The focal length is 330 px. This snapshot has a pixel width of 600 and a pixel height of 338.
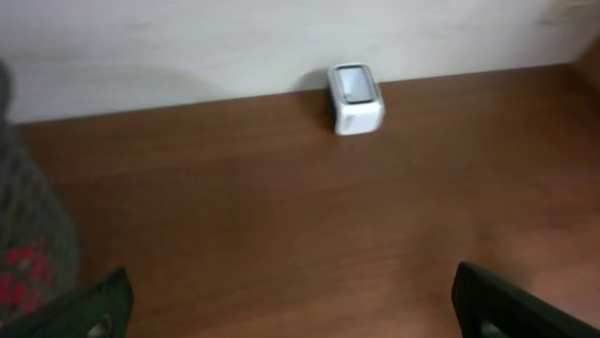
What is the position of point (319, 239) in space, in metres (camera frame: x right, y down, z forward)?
(0.031, 0.112, 0.526)

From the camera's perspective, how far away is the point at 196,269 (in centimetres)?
47.3

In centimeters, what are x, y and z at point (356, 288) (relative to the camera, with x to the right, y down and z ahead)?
(8.2, 17.7, 48.7)

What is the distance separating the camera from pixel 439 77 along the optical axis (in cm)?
82.4

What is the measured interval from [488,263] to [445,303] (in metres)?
0.11

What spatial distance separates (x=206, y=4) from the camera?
521mm

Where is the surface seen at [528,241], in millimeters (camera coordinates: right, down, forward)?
(398, 126, 573)

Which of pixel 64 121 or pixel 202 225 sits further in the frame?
pixel 64 121

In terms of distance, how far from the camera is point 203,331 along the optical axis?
427 mm

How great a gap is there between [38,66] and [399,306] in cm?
68.0

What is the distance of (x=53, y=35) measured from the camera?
49.1 cm

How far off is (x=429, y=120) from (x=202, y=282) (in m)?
0.56

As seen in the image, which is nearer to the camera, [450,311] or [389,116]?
[450,311]

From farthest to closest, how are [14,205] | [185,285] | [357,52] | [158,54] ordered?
[357,52], [158,54], [185,285], [14,205]

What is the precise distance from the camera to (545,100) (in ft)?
2.72

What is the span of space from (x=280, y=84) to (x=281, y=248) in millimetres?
360

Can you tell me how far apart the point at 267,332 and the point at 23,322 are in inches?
16.47

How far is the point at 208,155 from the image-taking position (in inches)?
23.36

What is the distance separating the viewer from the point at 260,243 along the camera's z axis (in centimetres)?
50.8

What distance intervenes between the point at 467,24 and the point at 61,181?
85.1 centimetres

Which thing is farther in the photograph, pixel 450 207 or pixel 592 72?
pixel 592 72

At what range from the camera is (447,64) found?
2.645ft

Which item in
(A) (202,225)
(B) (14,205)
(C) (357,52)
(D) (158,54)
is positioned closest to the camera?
(B) (14,205)
